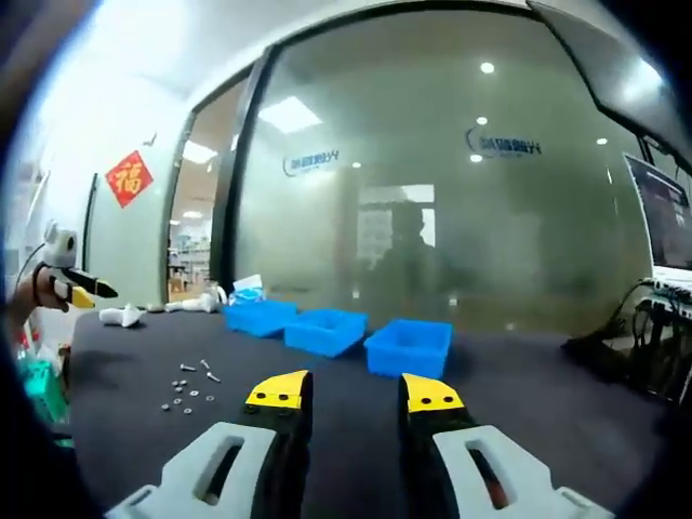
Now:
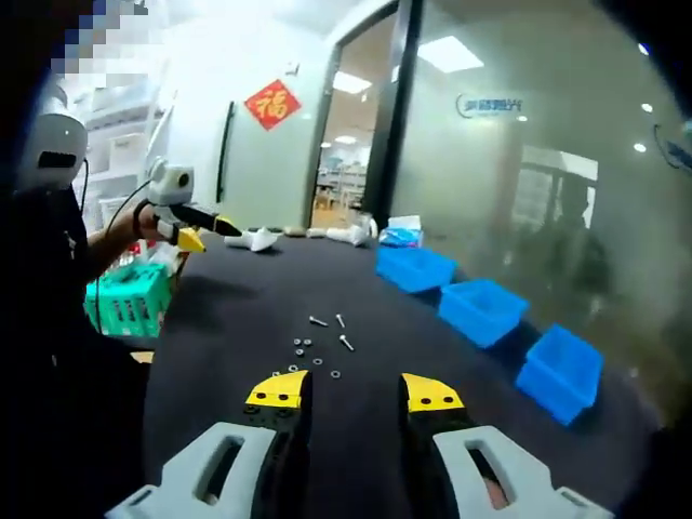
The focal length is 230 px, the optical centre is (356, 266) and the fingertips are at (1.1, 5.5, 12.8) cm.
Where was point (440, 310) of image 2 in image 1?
[286, 340]
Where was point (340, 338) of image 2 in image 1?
[208, 375]
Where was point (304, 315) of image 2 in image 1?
[176, 364]
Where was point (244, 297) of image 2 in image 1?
[126, 362]
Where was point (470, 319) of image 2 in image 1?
[316, 338]
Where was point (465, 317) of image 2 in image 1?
[310, 338]
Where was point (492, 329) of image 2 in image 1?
[338, 340]
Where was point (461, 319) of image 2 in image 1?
[306, 341]
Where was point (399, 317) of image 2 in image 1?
[255, 352]
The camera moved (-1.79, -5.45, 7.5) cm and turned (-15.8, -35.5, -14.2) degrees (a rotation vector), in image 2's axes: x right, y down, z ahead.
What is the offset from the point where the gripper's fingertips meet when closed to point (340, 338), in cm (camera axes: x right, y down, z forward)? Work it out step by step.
Match in image 1: (208, 375)
Lens distortion: too large to triangulate
Depth by eye ≈ 27.3 cm
Right of the camera ≈ -1.9 cm
Down from the camera ≈ 8.8 cm
Offset = (right, down, depth) - fingertips = (-1.9, 8.8, 27.3) - (1.1, 5.5, 12.8) = (-3.0, 3.3, 14.5) cm
Is that point where the fingertips would close? no
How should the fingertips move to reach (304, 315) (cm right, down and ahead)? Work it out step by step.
Match in image 1: (176, 364)
Lens distortion: too large to triangulate
Depth by eye ≈ 31.0 cm
Right of the camera ≈ -7.3 cm
Down from the camera ≈ 6.8 cm
Offset = (right, down, depth) - fingertips = (-7.3, 6.8, 31.0) - (1.1, 5.5, 12.8) = (-8.4, 1.3, 18.2) cm
Is that point where the fingertips would close? no
